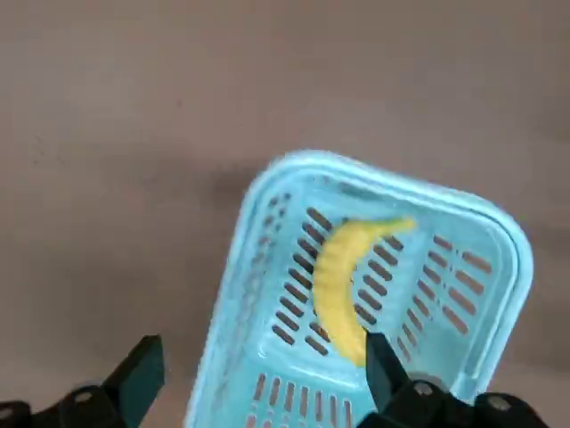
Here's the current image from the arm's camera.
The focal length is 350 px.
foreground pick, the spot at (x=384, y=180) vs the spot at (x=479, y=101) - The spot at (x=384, y=180).
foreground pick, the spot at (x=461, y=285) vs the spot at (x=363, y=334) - The spot at (x=461, y=285).
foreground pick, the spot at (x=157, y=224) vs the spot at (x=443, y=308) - The spot at (x=443, y=308).
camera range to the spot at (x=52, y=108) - 0.398 m.
